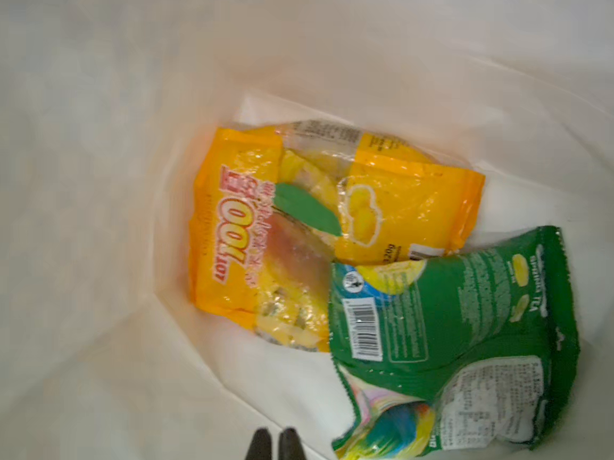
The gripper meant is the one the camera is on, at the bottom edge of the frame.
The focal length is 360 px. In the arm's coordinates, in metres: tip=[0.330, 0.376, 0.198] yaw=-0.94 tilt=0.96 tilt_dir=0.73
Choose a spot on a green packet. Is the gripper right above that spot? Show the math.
Green packet: at (453, 334)
Going straight down, the gripper lands at: (282, 444)
Gap right in the picture: about 0.082 m
Gap up in the picture: about 0.051 m
Picture right, in the arm's axes = (cos(yaw), sin(yaw)) = (cos(-0.94), sin(-0.94)) = (0.590, -0.808)
Picture up, in the arm's axes = (-sin(yaw), cos(yaw)) = (0.808, 0.590)
Move = gap right * picture right + gap up * picture up = 0.082 * (0.590, -0.808) + 0.051 * (0.808, 0.590) = (0.090, -0.036) m
Target = tip + move = (0.330, 0.376) + (0.090, -0.036) = (0.420, 0.340) m
Distance to move = sqrt(0.090^2 + (-0.036)^2) = 0.097 m
Lined up (within 0.02 m)? 0.097 >= 0.02, so no
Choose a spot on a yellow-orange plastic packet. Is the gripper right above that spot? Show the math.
Yellow-orange plastic packet: at (310, 192)
Going straight down, the gripper lands at: (282, 444)
Gap right in the picture: about 0.007 m
Gap up in the picture: about 0.129 m
Picture right, in the arm's axes = (cos(yaw), sin(yaw)) = (cos(-0.94), sin(-0.94)) = (0.590, -0.808)
Picture up, in the arm's axes = (-sin(yaw), cos(yaw)) = (0.808, 0.590)
Move = gap right * picture right + gap up * picture up = 0.007 * (0.590, -0.808) + 0.129 * (0.808, 0.590) = (0.108, 0.070) m
Target = tip + move = (0.330, 0.376) + (0.108, 0.070) = (0.438, 0.446) m
Distance to move = sqrt(0.108^2 + 0.070^2) = 0.129 m
Lined up (within 0.02 m)? 0.129 >= 0.02, so no
